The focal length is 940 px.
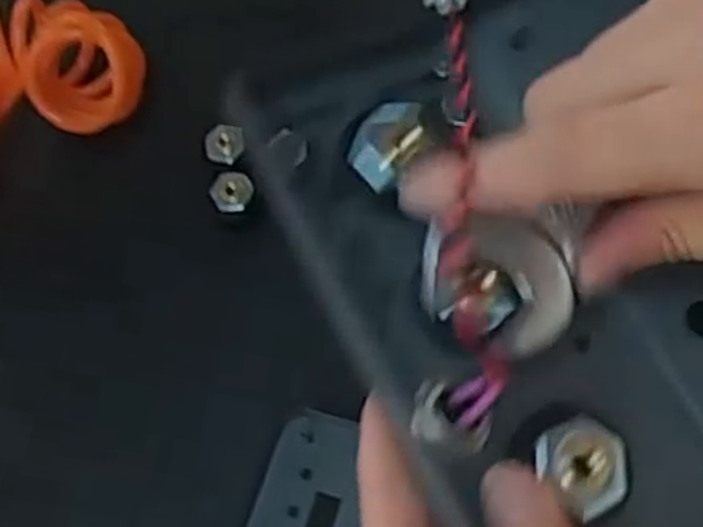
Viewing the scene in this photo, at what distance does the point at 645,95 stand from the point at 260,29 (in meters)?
0.486

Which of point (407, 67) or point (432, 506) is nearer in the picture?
point (432, 506)

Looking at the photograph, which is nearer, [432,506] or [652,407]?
[432,506]

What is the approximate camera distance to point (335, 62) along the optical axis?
2.167 feet

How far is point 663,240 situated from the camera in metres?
0.224

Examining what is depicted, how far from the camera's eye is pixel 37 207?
1.899ft

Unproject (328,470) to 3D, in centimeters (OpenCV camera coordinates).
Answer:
(-1.1, 10.5, 47.8)

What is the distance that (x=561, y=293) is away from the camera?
227mm

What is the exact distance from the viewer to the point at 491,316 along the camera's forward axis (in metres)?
0.236

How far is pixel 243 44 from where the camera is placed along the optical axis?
2.171ft

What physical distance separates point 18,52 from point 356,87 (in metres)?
0.345

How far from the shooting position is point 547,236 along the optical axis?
230 millimetres

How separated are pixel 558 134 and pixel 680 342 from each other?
0.230 feet

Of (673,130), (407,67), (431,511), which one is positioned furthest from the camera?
(407,67)

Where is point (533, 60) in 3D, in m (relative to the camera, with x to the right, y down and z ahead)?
(0.052, -0.058, 0.265)

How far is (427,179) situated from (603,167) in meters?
0.046

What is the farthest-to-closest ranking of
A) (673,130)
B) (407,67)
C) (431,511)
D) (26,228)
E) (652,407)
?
(26,228)
(407,67)
(652,407)
(431,511)
(673,130)

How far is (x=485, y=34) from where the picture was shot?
0.874 ft

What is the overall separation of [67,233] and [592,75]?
43.3 centimetres

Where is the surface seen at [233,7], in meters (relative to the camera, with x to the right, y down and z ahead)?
(-0.081, -0.176, 0.651)

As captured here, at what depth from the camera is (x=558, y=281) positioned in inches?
8.98

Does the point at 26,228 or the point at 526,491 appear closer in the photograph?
the point at 526,491

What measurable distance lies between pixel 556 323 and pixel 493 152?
44 millimetres
